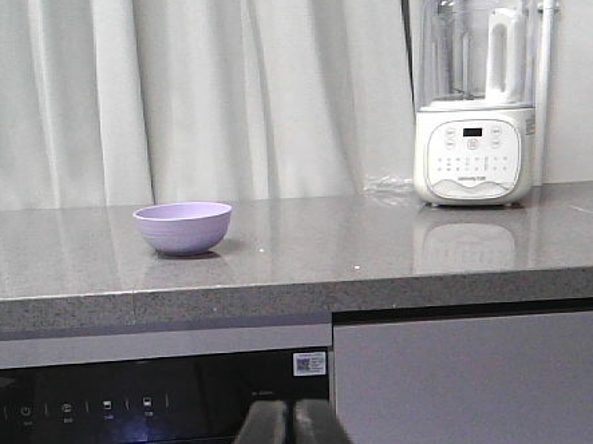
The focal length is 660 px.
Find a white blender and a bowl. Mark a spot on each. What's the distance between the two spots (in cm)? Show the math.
White blender: pixel (475, 71), depth: about 116.3 cm
Bowl: pixel (178, 228), depth: about 84.2 cm
Gap in the image plane: about 55.3 cm
Depth gap = 116.3 - 84.2 = 32.1 cm
Total distance = sqrt(gap in the image plane^2 + depth gap^2) = sqrt(55.3^2 + 32.1^2) = 63.9 cm
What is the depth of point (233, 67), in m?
1.302
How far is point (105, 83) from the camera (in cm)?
127.1
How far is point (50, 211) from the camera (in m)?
1.291
